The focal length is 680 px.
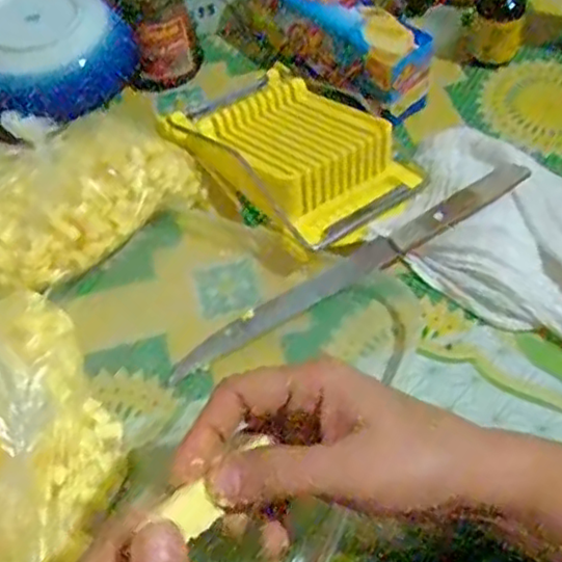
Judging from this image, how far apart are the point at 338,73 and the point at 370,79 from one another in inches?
1.74

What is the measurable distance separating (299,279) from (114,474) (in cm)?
17.2

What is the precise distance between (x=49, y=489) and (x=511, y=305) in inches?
11.66

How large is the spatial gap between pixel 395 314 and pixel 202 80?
310 mm

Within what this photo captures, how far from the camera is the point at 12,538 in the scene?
346 millimetres

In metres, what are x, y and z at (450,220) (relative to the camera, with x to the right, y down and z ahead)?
(0.115, -0.041, 0.460)

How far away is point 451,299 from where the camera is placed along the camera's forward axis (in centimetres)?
45.4

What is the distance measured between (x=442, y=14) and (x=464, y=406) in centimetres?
35.0

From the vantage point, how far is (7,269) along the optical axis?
0.44 meters

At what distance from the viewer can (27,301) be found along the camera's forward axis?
1.381 feet

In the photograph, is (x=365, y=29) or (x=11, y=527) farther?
(x=365, y=29)

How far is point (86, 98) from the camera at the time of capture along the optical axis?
0.53 metres

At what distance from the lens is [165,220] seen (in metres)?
0.49

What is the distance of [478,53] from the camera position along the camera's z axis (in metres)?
0.58

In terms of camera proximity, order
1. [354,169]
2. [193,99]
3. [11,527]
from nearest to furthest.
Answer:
[11,527] < [354,169] < [193,99]

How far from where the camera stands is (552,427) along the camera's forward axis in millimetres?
401

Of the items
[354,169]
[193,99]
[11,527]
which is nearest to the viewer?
[11,527]

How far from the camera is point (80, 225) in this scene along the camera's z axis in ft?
1.45

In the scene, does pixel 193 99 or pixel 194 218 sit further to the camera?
pixel 193 99

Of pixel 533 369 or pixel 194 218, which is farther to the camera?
pixel 194 218

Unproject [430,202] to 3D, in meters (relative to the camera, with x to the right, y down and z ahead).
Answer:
(0.110, -0.058, 0.496)

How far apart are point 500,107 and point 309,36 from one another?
16.6cm

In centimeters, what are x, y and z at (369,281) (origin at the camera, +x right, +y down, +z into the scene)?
(5.9, 0.0, 45.6)
